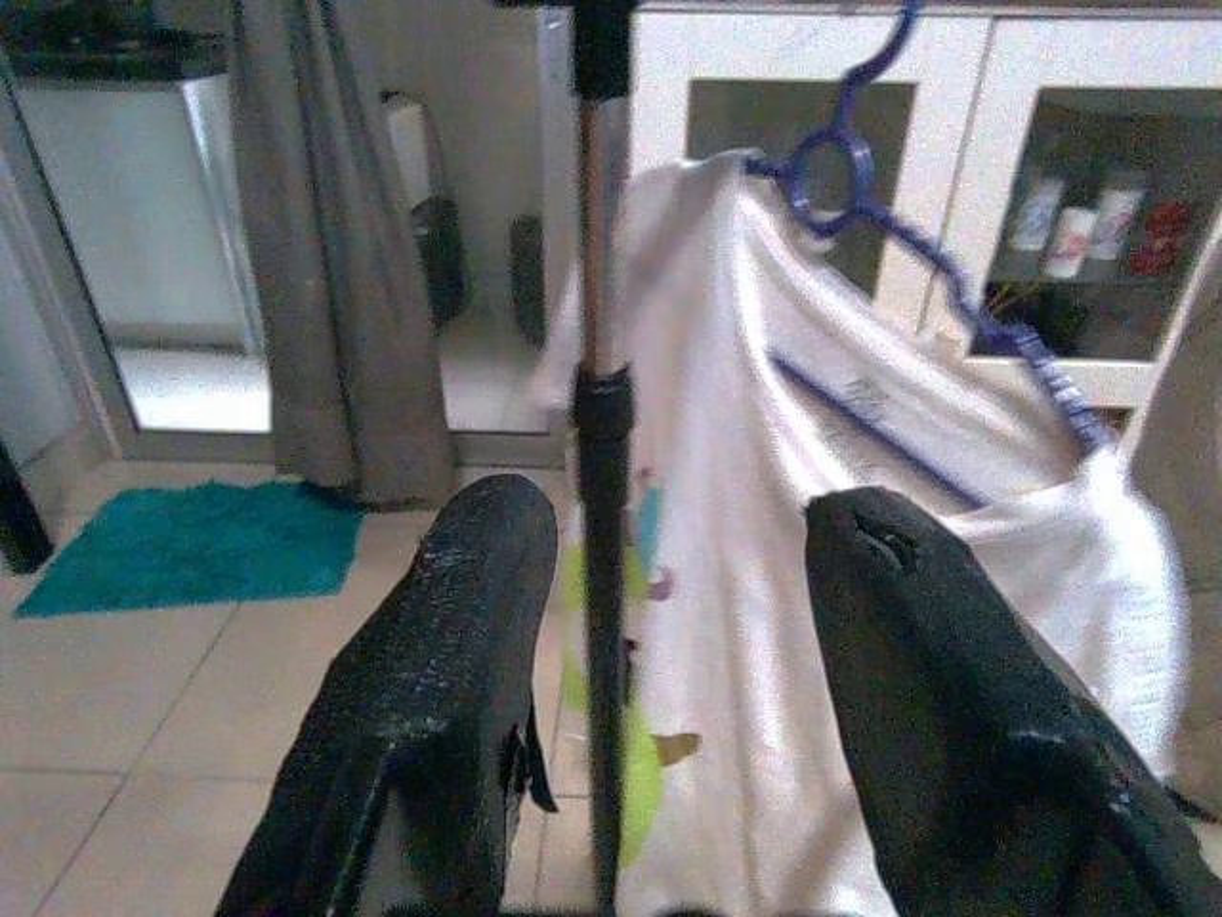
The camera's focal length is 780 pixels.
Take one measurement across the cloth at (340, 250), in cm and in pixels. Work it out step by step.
Real span ≈ 22.0 cm
Endpoints: (253, 262), (412, 241)
Apparent span = √((412 - 253)² + (262 - 241)²) = 160 px
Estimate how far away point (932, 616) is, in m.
0.070
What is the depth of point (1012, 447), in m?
0.292
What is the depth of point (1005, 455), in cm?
29.5
